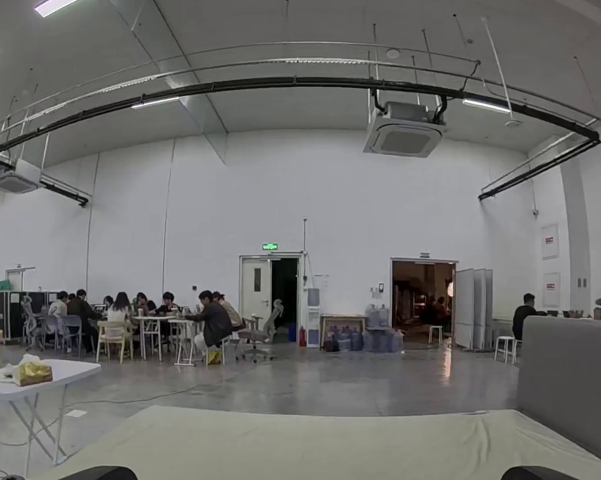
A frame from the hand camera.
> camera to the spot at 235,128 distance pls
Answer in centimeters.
777.3
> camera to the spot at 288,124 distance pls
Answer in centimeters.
765.1
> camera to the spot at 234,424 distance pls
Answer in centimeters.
128.6
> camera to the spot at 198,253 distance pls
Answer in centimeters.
754.9
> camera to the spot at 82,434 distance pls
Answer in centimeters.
184.8
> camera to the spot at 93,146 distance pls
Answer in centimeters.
775.0
